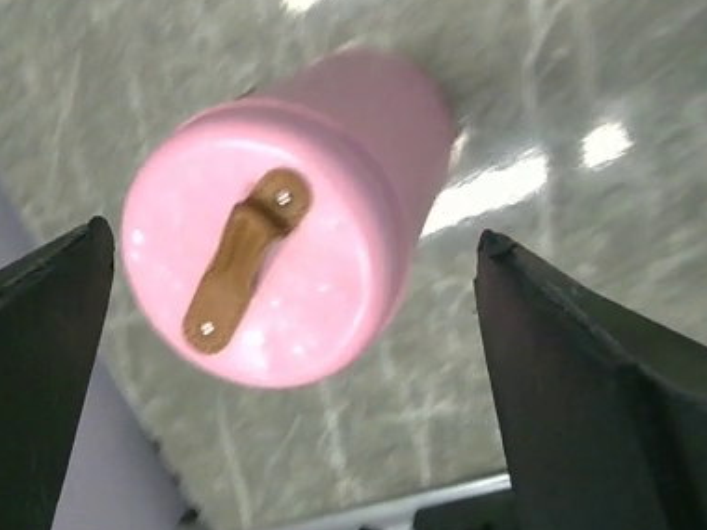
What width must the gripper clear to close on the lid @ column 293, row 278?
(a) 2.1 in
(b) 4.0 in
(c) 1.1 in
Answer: (b)
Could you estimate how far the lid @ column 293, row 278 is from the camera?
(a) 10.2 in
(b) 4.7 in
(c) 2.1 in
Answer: (a)
